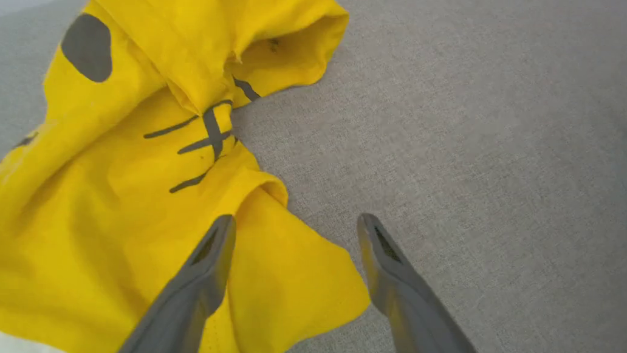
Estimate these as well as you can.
The depth of point <169, 225> is 15.3 cm.
The camera is separated from point <403, 197> by 17.7 cm.
In this image, the depth of point <604, 322> is roughly 16.8 cm.
The distance from the camera to point <207, 117> is 16.4 cm.
As far as I can tell, point <110, 57> is 14.7 cm from the camera.
Looking through the camera, point <479, 282> is about 16.5 cm away.
